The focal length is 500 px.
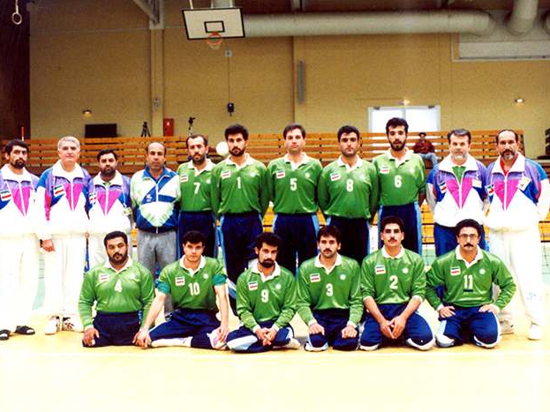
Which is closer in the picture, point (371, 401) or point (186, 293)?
point (371, 401)

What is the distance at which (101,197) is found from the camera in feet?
19.1

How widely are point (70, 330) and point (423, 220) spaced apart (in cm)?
981

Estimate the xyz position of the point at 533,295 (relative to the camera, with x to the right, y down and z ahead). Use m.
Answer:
(2.68, 0.92, 5.16)

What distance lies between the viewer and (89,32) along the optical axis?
19770mm

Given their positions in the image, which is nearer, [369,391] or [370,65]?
[369,391]

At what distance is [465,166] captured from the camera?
5483 millimetres

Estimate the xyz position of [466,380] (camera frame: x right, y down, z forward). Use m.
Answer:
(1.49, 1.36, 3.86)

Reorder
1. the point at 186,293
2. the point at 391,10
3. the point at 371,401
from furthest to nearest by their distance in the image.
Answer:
the point at 391,10 > the point at 186,293 > the point at 371,401

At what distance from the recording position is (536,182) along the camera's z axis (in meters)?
5.22

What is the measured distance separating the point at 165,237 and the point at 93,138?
598 inches

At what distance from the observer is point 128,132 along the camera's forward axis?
19906 millimetres

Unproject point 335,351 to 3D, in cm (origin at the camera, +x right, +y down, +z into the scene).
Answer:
(58, 140, 479)

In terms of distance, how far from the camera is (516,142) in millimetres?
5208

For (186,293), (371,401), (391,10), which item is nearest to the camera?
(371,401)

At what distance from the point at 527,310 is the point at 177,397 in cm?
368

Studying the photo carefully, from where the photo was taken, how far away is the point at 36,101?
66.4ft

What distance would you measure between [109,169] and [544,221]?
1168 centimetres

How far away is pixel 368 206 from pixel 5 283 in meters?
4.04

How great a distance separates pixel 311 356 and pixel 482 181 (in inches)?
107

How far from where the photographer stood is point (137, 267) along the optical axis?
17.2ft

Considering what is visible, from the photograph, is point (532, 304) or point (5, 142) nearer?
point (532, 304)

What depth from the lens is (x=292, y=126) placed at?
5.33 metres
